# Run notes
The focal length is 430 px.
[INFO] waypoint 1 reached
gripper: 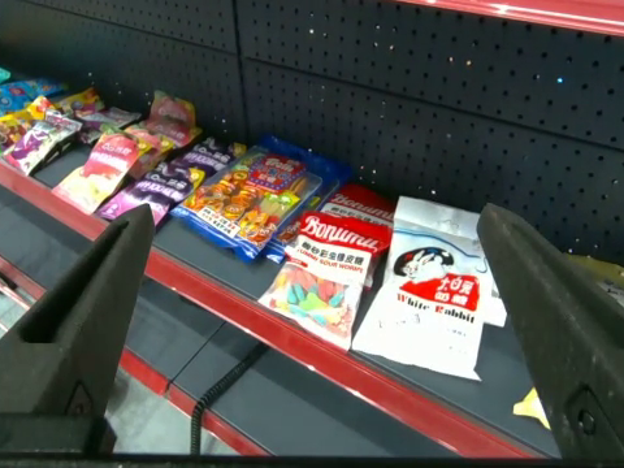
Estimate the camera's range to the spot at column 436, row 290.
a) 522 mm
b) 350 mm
a)

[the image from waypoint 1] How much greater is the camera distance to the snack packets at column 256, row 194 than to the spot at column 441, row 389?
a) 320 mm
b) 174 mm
b)

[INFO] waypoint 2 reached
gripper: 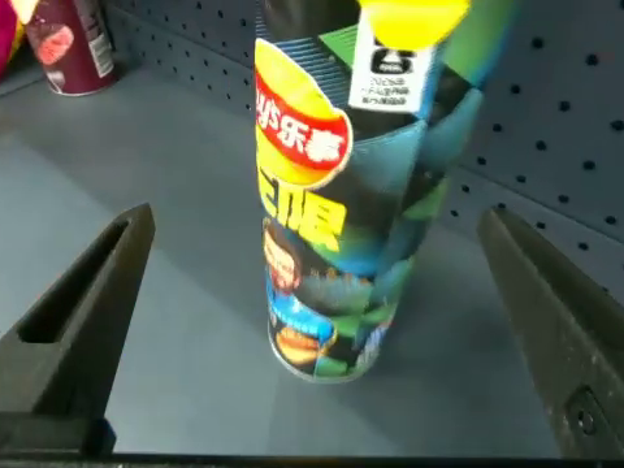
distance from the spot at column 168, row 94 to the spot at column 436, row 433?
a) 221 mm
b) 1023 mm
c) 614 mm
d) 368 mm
d)

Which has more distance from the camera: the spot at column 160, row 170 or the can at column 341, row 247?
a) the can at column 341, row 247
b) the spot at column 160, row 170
b)

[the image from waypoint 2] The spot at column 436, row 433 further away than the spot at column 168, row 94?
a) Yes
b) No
b)

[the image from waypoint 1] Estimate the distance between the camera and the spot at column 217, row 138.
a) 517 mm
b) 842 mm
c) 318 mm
b)

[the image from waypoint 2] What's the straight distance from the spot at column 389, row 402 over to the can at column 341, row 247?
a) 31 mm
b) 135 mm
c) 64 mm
b)

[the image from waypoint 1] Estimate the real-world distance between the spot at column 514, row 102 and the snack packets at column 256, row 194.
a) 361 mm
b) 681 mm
a)

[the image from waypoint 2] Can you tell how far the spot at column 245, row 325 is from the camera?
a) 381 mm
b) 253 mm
b)

